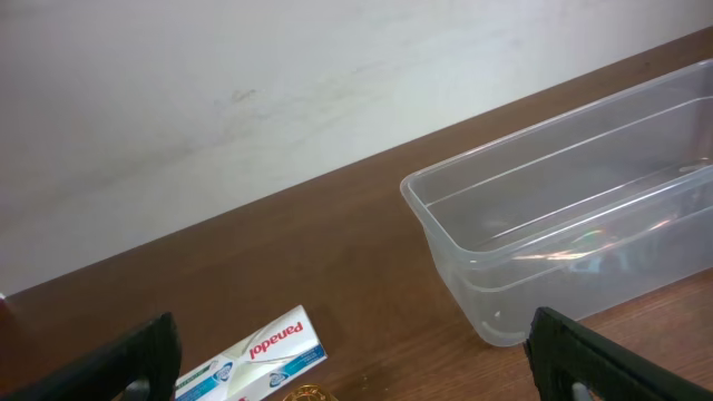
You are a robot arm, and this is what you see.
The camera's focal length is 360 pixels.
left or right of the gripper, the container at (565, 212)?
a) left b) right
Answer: b)
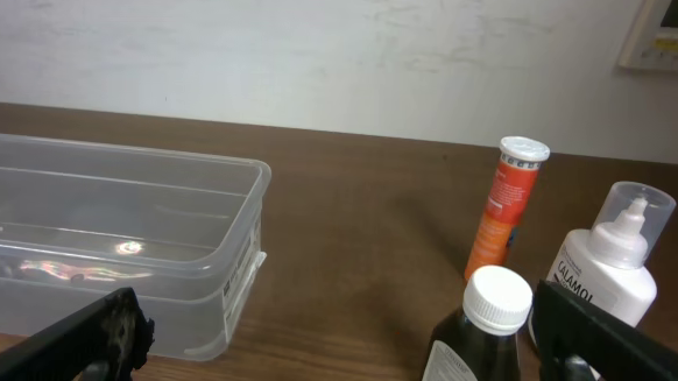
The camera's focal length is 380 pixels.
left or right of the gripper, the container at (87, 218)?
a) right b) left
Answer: b)
